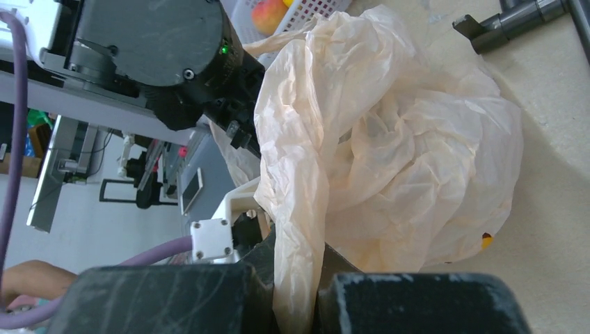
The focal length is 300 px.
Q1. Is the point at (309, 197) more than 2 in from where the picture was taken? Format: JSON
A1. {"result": true}

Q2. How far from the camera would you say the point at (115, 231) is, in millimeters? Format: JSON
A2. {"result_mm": 2535}

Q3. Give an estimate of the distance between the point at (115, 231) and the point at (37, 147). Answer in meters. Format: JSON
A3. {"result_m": 1.012}

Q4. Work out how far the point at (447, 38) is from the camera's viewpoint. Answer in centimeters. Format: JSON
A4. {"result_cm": 35.7}

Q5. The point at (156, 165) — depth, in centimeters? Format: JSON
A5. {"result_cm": 164.1}

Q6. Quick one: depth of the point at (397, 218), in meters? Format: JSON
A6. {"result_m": 0.164}

